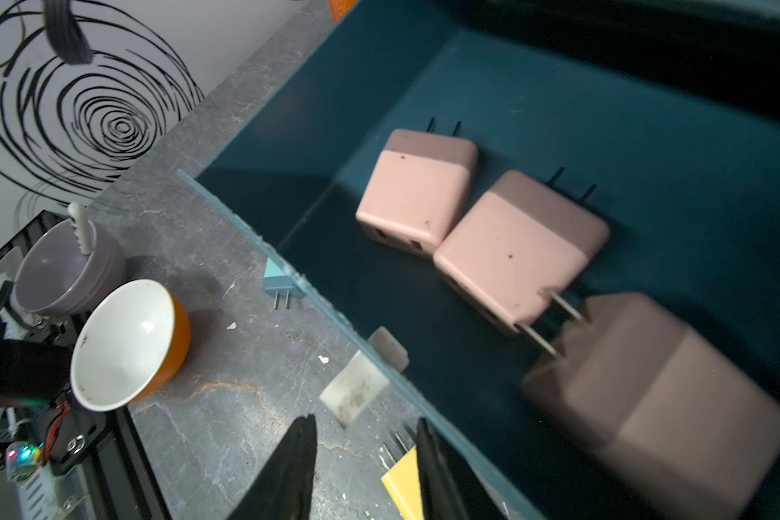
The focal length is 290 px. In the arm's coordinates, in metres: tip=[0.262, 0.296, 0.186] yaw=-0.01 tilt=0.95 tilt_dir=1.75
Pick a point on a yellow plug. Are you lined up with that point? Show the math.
Yellow plug: pixel (402, 485)
Where the gripper would land, going straight down: (419, 423)
Offset right in the image ≈ -0.013 m
Offset up in the image ≈ -0.037 m
Image right, in the arm's axes = (cos(yaw), sin(yaw)) = (cos(-0.01), sin(-0.01)) = (1.000, -0.010)
Image up, in the arm's axes = (-sin(yaw), cos(yaw)) = (0.010, 1.000)
Move = offset right * image right + offset up * image up = -0.013 * (1.000, -0.010) + (-0.037) * (0.010, 1.000) = (-0.013, -0.037) m
Goal = tip + move = (0.262, 0.296) + (-0.013, -0.037) = (0.249, 0.259) m
Length of the move = sqrt((-0.013)^2 + (-0.037)^2) = 0.039 m
Lined up (within 0.02 m)? 0.039 >= 0.02, so no
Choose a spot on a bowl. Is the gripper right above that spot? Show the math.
Bowl: pixel (130, 349)
Where the gripper would land, going straight down: (419, 423)
Offset right in the image ≈ -0.310 m
Offset up in the image ≈ 0.065 m
Image right, in the arm's axes = (cos(yaw), sin(yaw)) = (cos(-0.01), sin(-0.01)) = (1.000, -0.010)
Image up, in the arm's axes = (-sin(yaw), cos(yaw)) = (0.010, 1.000)
Move = offset right * image right + offset up * image up = -0.310 * (1.000, -0.010) + 0.065 * (0.010, 1.000) = (-0.309, 0.068) m
Goal = tip + move = (0.262, 0.296) + (-0.309, 0.068) = (-0.047, 0.364) m
Length of the move = sqrt((-0.309)^2 + 0.068^2) = 0.316 m
Lined up (within 0.02 m)? 0.316 >= 0.02, so no
